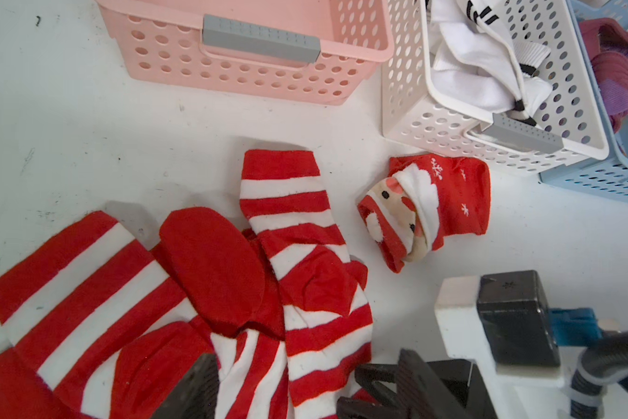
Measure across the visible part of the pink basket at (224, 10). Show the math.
Actual span ≈ 20.7 cm
Opposite edges: (100, 10), (387, 10)
Apparent span = 387 - 100 = 287 px
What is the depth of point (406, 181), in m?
0.282
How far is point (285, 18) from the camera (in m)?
0.330
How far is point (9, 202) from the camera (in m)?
0.205
